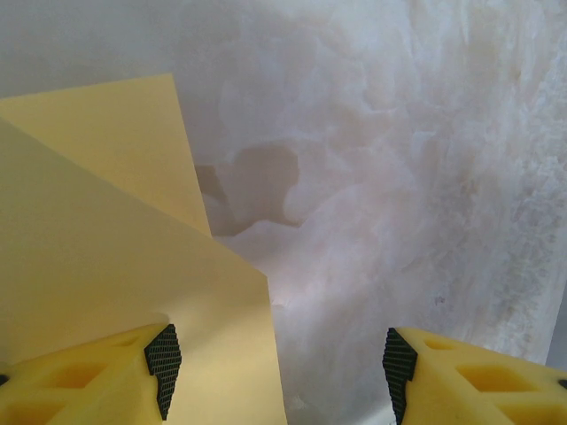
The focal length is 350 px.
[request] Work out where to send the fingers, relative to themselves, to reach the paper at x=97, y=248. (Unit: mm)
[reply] left 39 mm, up 33 mm, back 6 mm
